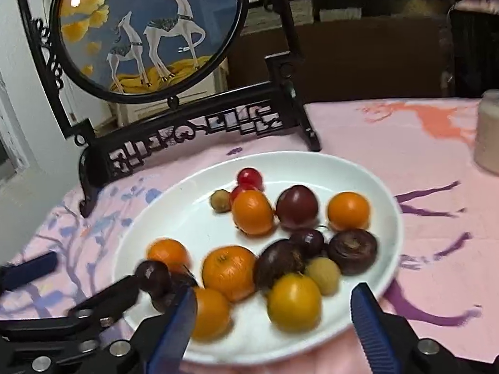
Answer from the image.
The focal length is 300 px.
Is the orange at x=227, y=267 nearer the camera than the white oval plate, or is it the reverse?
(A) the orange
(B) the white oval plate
A
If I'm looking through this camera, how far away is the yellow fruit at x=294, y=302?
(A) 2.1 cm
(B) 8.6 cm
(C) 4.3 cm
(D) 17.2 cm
D
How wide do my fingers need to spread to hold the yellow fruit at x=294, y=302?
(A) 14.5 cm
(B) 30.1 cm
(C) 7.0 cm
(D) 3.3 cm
D
